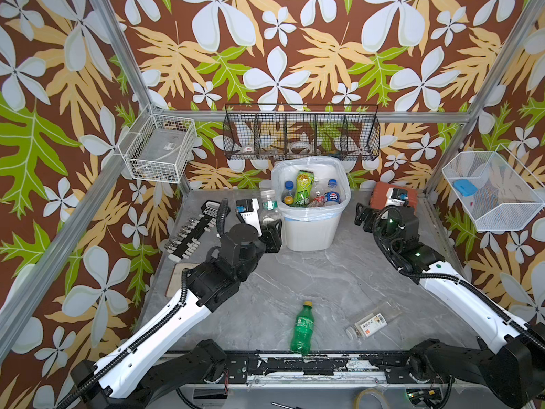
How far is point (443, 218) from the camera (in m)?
1.15
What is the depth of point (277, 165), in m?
0.89
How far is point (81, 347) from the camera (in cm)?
64.1
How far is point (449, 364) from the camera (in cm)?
57.1
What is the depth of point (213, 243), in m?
1.04
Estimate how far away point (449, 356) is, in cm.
56.8
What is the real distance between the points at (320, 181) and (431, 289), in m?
0.56
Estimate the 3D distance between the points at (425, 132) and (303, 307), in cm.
82.9
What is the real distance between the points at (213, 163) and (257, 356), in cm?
80.1
